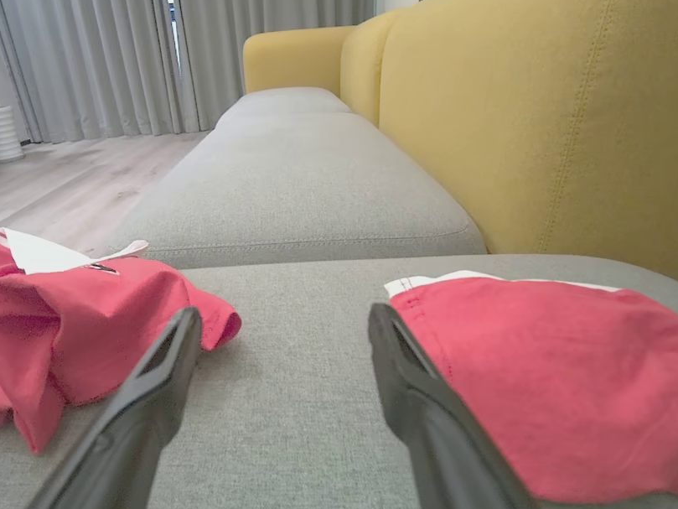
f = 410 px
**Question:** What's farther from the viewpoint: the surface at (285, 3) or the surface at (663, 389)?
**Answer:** the surface at (285, 3)

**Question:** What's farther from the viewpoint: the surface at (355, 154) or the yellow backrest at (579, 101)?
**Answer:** the surface at (355, 154)

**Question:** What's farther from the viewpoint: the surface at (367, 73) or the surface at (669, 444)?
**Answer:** the surface at (367, 73)

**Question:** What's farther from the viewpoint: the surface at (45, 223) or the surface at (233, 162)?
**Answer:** the surface at (45, 223)

